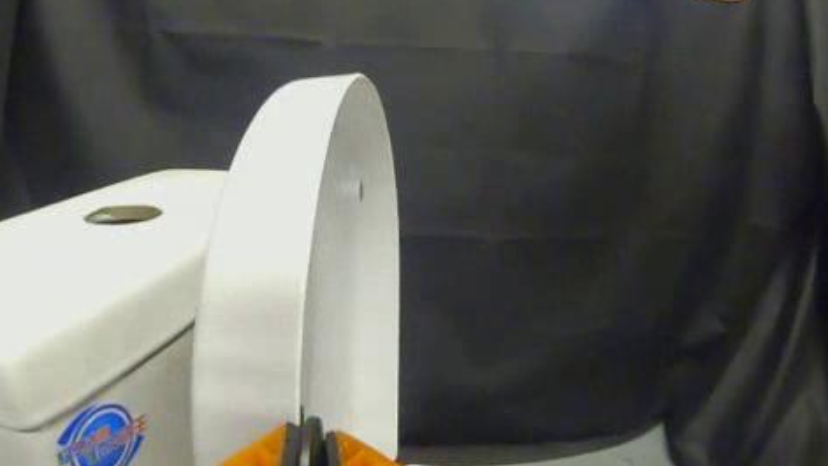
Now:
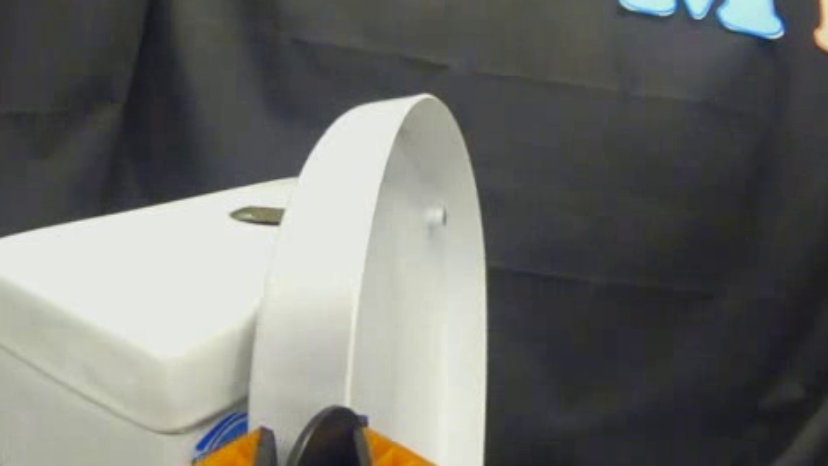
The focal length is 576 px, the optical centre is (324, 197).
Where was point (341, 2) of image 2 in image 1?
out of view
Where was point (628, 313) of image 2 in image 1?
[529, 267]
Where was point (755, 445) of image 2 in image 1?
[685, 383]
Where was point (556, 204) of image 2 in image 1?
[440, 168]
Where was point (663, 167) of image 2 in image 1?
[544, 122]
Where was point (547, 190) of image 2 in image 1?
[430, 155]
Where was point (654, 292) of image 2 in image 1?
[552, 244]
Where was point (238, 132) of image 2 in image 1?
[118, 130]
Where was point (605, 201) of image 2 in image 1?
[489, 160]
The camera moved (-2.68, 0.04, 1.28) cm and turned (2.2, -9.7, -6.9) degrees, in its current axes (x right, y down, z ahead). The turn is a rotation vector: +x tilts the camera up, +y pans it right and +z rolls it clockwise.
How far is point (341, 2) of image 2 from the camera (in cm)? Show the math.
Same point in image 1: out of view, so can't triangulate
Depth ≈ 100.3 cm
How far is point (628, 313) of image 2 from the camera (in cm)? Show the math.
Same point in image 1: (529, 267)
Lens distortion: too large to triangulate
Depth ≈ 92.2 cm
